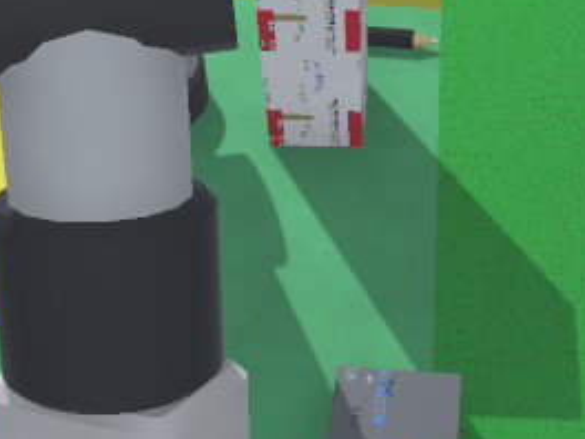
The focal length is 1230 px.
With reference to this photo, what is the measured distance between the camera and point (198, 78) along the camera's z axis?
0.85 metres

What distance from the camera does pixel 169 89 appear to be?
1.074 feet

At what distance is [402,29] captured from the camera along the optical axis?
2.956 ft

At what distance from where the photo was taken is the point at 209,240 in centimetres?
34.2

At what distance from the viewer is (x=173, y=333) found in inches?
13.21
